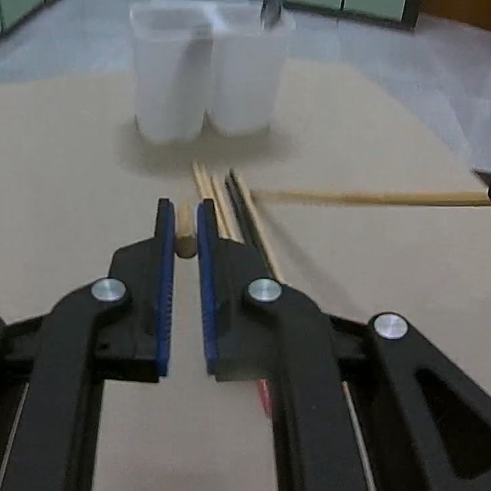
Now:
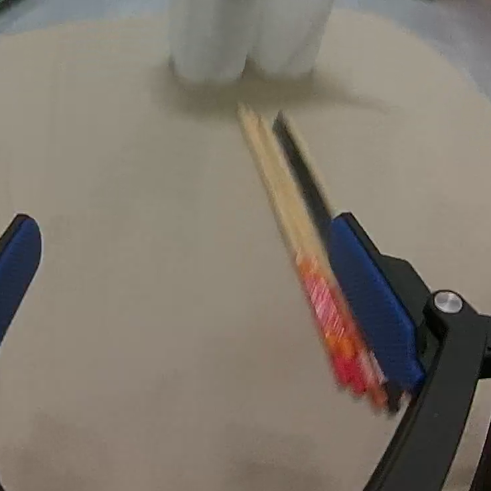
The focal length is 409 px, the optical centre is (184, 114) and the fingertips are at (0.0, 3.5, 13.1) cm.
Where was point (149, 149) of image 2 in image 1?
[110, 203]
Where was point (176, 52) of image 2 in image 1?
[139, 113]
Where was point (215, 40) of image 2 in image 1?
[172, 105]
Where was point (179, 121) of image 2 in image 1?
[138, 178]
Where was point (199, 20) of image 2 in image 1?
[155, 86]
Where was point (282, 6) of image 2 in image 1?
[235, 71]
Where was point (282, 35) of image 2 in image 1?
[237, 96]
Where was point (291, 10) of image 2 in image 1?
[244, 74]
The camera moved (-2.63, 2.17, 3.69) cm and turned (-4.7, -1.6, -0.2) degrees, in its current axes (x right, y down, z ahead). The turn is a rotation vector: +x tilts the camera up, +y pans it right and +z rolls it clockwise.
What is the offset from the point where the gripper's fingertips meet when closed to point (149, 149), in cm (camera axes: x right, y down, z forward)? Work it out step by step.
Match in image 1: (110, 203)
Lens distortion: small
With the camera's turn undone = (110, 203) rotated by (4.7, 1.6, 0.2) degrees = (122, 168)
Parallax in x = 122 − 149 = -27 px
Pixels from centre = 122 − 184 = -62 px
Depth = (focal length × move right − pixels from centre × move ahead) / parallax = (409 × (-2.63) − (-62) × 3.69) / (-27) = (-1075.67 − (-228.78)) / (-27) = -846.89 / (-27) = 31.4 cm
Right of the camera = (x − centre x) × depth / focal length = (149 − 184) × 31.4 / 409 = -2.7 cm
Down from the camera = (y − centre y) × depth / focal length = (149 − 114) × 31.4 / 409 = 2.7 cm
Offset = (right, down, depth) − fingertips = (-2.7, 2.7, 31.4) − (0.0, 3.5, 13.1) = (-2.7, -0.8, 18.3) cm
Between the fingers? no
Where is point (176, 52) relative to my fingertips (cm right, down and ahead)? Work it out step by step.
Match in image 1: (139, 113)
Lens distortion: small
With the camera's turn undone = (139, 113) rotated by (4.7, 1.6, 0.2) degrees = (150, 79)
Parallax in y = 79 − 52 = 27 px
Pixels from centre = 79 − 114 = -35 px
Depth = (focal length × move down − pixels from centre × move ahead) / parallax = (409 × 2.17 − (-35) × 3.69) / 27 = (887.53 − (-129.15)) / 27 = 1016.68 / 27 = 37.7 cm
Right of the camera = (x − centre x) × depth / focal length = (176 − 184) × 37.7 / 409 = -0.7 cm
Down from the camera = (y − centre y) × depth / focal length = (52 − 114) × 37.7 / 409 = -5.7 cm
Offset = (right, down, depth) − fingertips = (-0.7, -5.7, 37.7) − (0.0, 3.5, 13.1) = (-0.7, -9.2, 24.6) cm
Between the fingers? no
